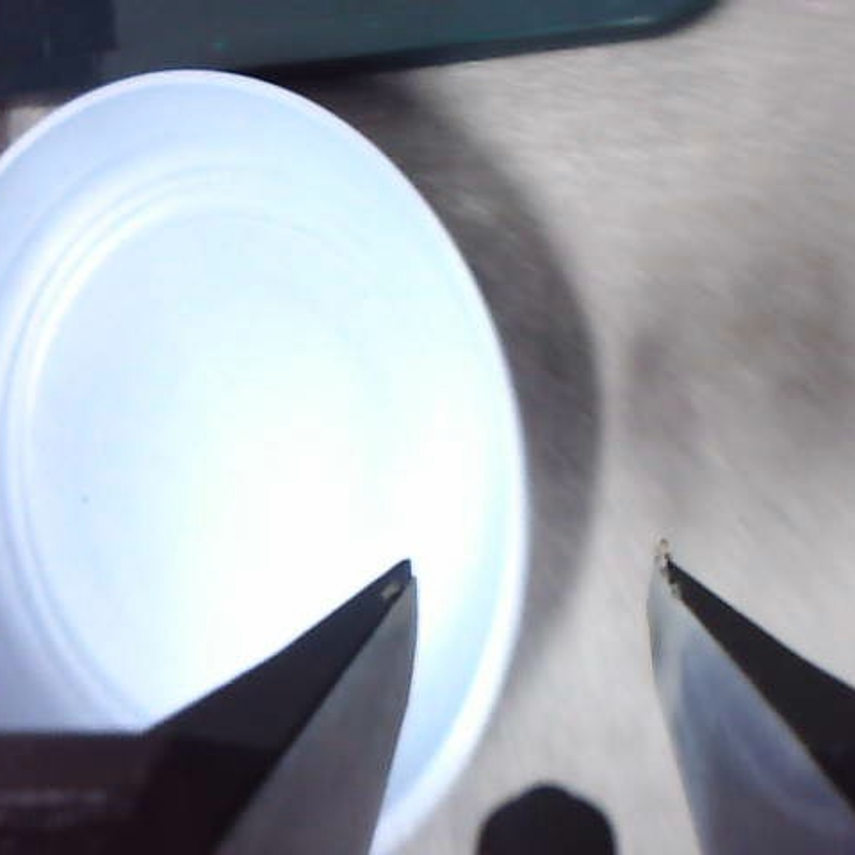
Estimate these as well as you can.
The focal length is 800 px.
<question>Break down the path from the hand to the blue plate located at (x=219, y=392) into its three gripper-frame parts. Answer in a sentence.</question>
<answer>Relative to the gripper's fingertips, the blue plate located at (x=219, y=392) is positioned 86 mm left, 1 mm up and 103 mm forward.</answer>
